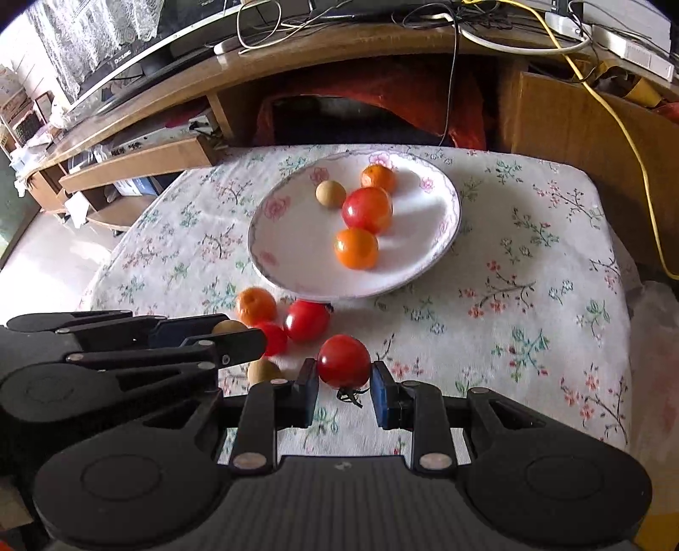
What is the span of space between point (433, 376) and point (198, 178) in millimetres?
420

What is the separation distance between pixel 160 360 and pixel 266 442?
75mm

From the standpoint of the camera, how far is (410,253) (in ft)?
0.82

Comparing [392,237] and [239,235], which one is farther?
[239,235]

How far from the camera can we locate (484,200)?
0.904 feet

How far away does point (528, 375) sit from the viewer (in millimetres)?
181

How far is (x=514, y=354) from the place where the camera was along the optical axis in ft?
0.63

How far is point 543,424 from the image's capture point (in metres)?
0.06

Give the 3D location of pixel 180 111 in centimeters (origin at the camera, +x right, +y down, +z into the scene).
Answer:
(-29.5, -33.4, 45.0)

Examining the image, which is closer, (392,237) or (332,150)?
(392,237)

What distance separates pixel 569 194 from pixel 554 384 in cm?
20.3

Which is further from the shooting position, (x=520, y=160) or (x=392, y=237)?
(x=520, y=160)

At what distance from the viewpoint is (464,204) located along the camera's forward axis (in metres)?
0.28

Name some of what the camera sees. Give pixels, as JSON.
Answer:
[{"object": "smaller red tomato", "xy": [273, 336]}]

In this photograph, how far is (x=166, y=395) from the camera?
0.302 ft

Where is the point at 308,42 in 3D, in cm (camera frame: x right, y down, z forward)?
(-4.2, -31.8, 30.3)

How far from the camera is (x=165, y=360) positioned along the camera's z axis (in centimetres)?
11.4

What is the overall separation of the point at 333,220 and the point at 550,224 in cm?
20.7
